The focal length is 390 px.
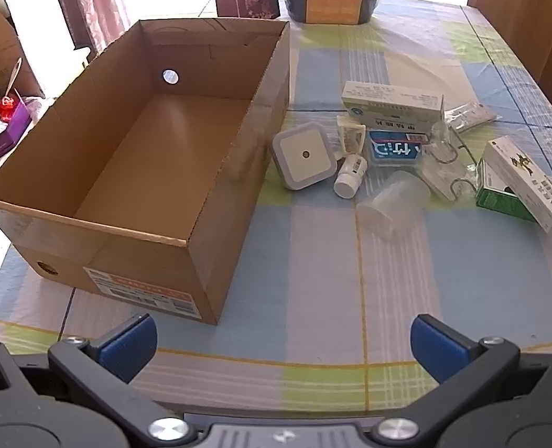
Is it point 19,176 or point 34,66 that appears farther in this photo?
point 34,66

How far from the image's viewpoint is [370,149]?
1.399 ft

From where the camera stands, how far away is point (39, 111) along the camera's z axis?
996mm

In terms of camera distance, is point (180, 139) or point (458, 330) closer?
point (458, 330)

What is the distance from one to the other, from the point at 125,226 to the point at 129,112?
0.173 meters

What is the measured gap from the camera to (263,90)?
342 millimetres

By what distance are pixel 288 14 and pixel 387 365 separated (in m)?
0.659

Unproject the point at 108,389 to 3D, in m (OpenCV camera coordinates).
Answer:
(-0.036, 0.035, 0.072)

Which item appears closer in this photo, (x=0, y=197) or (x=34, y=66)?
(x=0, y=197)

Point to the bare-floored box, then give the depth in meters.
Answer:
[145,151], 0.471 meters

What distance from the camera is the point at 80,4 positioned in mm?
1340

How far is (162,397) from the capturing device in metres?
0.298

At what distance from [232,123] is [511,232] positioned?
0.369 m

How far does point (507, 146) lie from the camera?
387 millimetres

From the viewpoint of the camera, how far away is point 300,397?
298mm

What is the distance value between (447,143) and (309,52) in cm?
32.1

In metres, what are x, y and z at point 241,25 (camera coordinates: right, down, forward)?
(-0.044, -0.244, 0.438)

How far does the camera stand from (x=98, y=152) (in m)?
0.435
